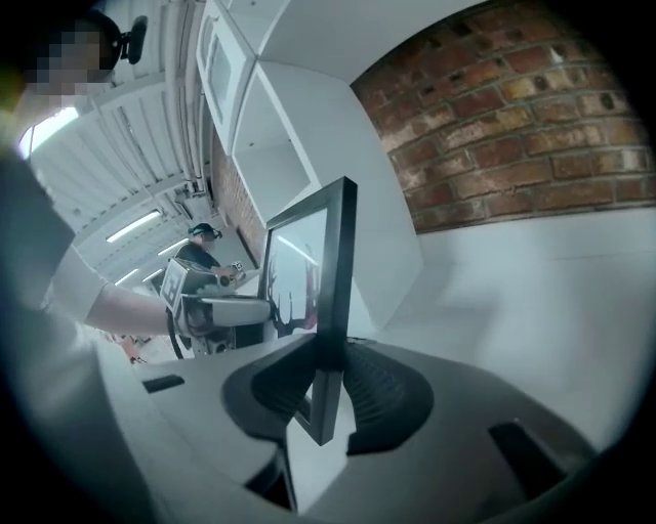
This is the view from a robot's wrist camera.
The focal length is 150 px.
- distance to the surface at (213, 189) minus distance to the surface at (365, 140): 229.7 centimeters
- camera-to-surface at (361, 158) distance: 24.1 centimeters
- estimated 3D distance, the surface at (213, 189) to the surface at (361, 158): 350.3 centimeters
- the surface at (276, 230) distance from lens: 17.5 centimeters
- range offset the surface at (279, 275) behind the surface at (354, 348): 6.8 centimeters
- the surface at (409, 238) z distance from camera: 32.2 centimeters
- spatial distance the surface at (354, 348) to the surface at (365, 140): 33.6 centimeters
